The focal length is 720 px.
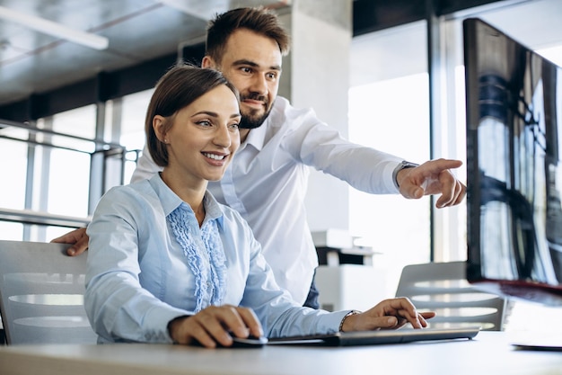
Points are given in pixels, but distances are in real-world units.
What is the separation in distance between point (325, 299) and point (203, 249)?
2878mm

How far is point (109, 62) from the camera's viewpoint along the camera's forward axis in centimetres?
734

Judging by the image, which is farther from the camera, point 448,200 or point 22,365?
point 448,200

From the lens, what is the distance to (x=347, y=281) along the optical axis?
404 centimetres

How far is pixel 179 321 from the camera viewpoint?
870 mm

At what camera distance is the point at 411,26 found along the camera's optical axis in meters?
5.26

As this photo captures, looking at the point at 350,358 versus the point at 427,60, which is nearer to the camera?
the point at 350,358

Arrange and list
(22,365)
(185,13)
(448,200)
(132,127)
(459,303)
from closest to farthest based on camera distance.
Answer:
(22,365)
(448,200)
(459,303)
(185,13)
(132,127)

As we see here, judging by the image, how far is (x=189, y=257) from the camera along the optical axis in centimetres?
123

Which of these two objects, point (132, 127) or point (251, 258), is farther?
point (132, 127)

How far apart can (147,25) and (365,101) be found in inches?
82.4

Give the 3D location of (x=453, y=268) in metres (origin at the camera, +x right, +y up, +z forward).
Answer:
(0.46, -0.22, 1.92)

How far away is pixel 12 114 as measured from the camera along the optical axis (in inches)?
342

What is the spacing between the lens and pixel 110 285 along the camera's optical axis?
102cm

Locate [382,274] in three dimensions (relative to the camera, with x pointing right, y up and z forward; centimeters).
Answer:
(61, -53, 433)

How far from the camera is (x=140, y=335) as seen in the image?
944mm

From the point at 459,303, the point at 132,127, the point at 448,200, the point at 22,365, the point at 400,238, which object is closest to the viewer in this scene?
the point at 22,365

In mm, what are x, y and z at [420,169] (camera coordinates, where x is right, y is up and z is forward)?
(284, 36, 1458)

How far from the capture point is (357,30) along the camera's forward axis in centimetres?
555

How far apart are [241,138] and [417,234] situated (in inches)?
124

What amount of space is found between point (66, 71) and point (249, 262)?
6.80 metres

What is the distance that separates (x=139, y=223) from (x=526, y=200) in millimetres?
655

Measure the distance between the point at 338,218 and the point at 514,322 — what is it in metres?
1.47
